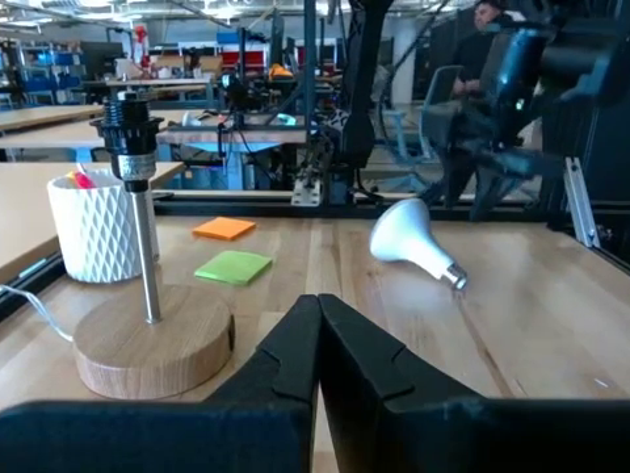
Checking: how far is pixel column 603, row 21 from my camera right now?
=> 39.5 cm
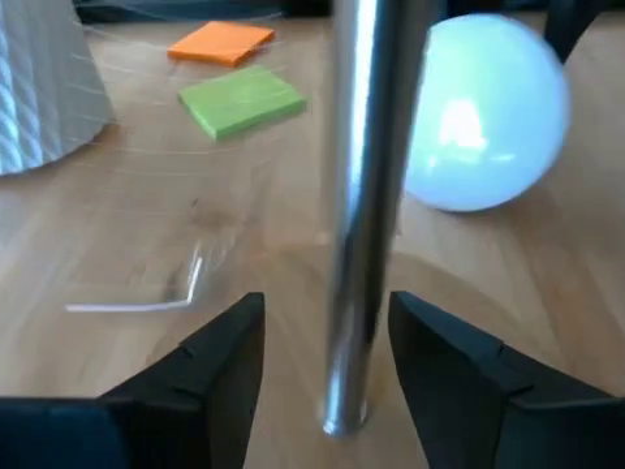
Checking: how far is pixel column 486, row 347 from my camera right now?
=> 7.5 cm
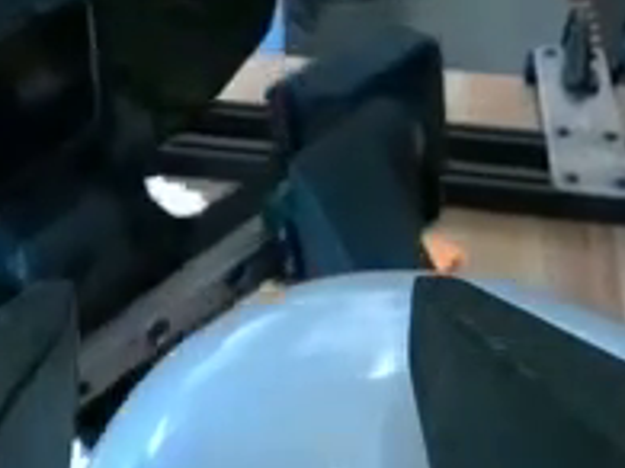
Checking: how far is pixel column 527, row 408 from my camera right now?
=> 8.4 cm
